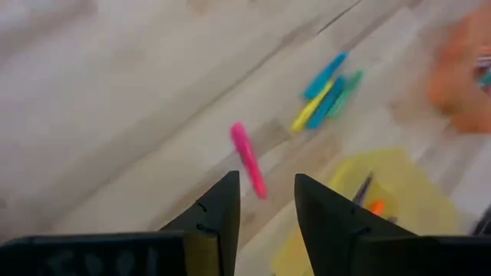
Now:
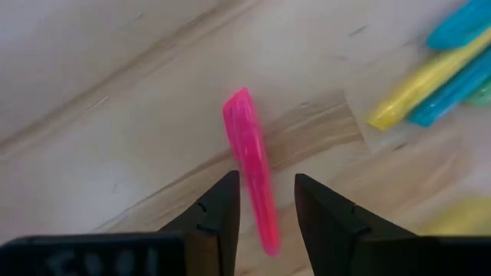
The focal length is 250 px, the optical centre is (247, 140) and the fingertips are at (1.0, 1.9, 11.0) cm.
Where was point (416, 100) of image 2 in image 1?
[307, 117]
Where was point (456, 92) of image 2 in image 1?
[321, 112]
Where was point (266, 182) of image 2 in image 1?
[254, 165]
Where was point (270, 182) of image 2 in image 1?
[256, 165]
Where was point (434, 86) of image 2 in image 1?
[312, 111]
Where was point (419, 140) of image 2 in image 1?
[315, 136]
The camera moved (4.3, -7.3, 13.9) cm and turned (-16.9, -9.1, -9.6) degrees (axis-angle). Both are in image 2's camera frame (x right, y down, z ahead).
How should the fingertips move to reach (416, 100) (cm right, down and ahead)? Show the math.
Same point in image 1: (307, 117)
Lens distortion: small
With the camera's turn undone = (307, 117) rotated by (16.9, 9.1, 9.6) degrees = (367, 51)
Disparity in x = 367 - 416 = -49 px
Pixels from centre = 367 - 247 = 120 px
Depth = (focal length * move right - pixels from centre * move ahead) / disparity = (250 * 4.3 - 120 * 13.9) / (-49) = (1075 - 1668) / (-49) = -593 / (-49) = 12.1 cm
Right of the camera: about 8.4 cm
Down from the camera: about -1.9 cm
From the fingertips = (right, down, depth) - fingertips = (8.4, -1.9, 12.1) - (1.0, 1.9, 11.0) = (7.4, -3.8, 1.1) cm
Between the fingers? no
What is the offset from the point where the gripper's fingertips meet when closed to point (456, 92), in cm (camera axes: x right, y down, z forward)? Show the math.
Same point in image 1: (321, 112)
Lens distortion: small
With the camera's turn undone = (321, 112) rotated by (16.9, 9.1, 9.6) degrees = (386, 47)
Disparity in x = 386 - 456 = -70 px
Pixels from centre = 386 - 247 = 139 px
Depth = (focal length * move right - pixels from centre * move ahead) / disparity = (250 * 4.3 - 139 * 13.9) / (-70) = (1075 - 1932.1) / (-70) = -857.1 / (-70) = 12.2 cm
Right of the camera: about 10.4 cm
Down from the camera: about -2.4 cm
From the fingertips = (right, down, depth) - fingertips = (10.4, -2.4, 12.2) - (1.0, 1.9, 11.0) = (9.4, -4.3, 1.2) cm
Between the fingers? no
